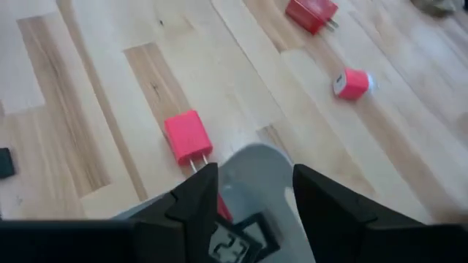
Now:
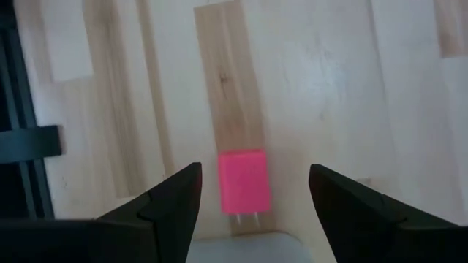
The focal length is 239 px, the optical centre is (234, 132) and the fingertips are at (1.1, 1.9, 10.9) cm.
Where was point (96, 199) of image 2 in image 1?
[57, 205]
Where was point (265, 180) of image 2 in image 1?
[202, 128]
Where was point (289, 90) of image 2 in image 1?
[202, 85]
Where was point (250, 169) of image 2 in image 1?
[190, 122]
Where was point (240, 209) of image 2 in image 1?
[191, 150]
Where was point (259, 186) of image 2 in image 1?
[200, 132]
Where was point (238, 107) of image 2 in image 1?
[170, 101]
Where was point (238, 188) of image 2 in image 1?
[185, 136]
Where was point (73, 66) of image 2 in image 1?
[24, 100]
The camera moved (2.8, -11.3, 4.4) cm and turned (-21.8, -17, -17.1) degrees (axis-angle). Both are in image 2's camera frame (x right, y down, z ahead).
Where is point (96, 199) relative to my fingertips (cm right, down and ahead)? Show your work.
Match in image 1: (57, 205)
Lens distortion: small
With the camera's turn undone = (57, 205) rotated by (21.8, 17, 17.1) degrees = (151, 72)
Shift in y = 72 − 199 = -127 px
Pixels from centre = 72 − 132 = -60 px
Depth = (focal length × move down − pixels from centre × move ahead) / shift = (239 × (-11.3) − (-60) × 4.4) / (-127) = (-2700.7 − (-264)) / (-127) = -2436.7 / (-127) = 19.2 cm
Right of the camera = (x − centre x) × depth / focal length = (96 − 234) × 19.2 / 239 = -11.1 cm
Down from the camera = (y − centre y) × depth / focal length = (199 − 132) × 19.2 / 239 = 5.4 cm
Offset = (right, down, depth) − fingertips = (-11.1, 5.4, 19.2) − (1.1, 1.9, 10.9) = (-12.2, 3.5, 8.3) cm
Between the fingers? no
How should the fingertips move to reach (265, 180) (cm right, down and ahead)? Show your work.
Match in image 1: (202, 128)
Lens distortion: small
With the camera's turn undone = (202, 128) rotated by (21.8, 17, 17.1) degrees = (291, 33)
Shift in y = 33 − 180 = -147 px
Pixels from centre = 33 − 132 = -99 px
Depth = (focal length × move down − pixels from centre × move ahead) / shift = (239 × (-11.3) − (-99) × 4.4) / (-147) = (-2700.7 − (-435.6)) / (-147) = -2265.1 / (-147) = 15.4 cm
Right of the camera = (x − centre x) × depth / focal length = (265 − 234) × 15.4 / 239 = 2.0 cm
Down from the camera = (y − centre y) × depth / focal length = (180 − 132) × 15.4 / 239 = 3.1 cm
Offset = (right, down, depth) − fingertips = (2.0, 3.1, 15.4) − (1.1, 1.9, 10.9) = (0.9, 1.2, 4.5) cm
Between the fingers? no
